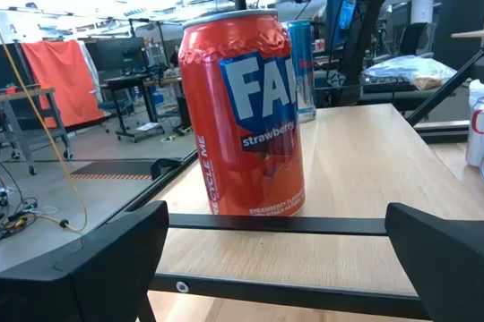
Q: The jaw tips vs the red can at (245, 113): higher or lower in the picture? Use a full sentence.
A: In the picture, the jaw tips appear lower than the red can at (245, 113).
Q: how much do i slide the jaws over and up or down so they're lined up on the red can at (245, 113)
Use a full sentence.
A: Pointing the fingers straight at the red can at (245, 113) calls for a shift of 1.4 cm left and 2.4 cm up.
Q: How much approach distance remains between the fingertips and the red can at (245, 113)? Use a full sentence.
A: To be level with the red can at (245, 113), the gripper must still advance 7.9 cm.
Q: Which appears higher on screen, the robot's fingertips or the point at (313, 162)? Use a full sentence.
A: The point at (313, 162) is higher in the picture.
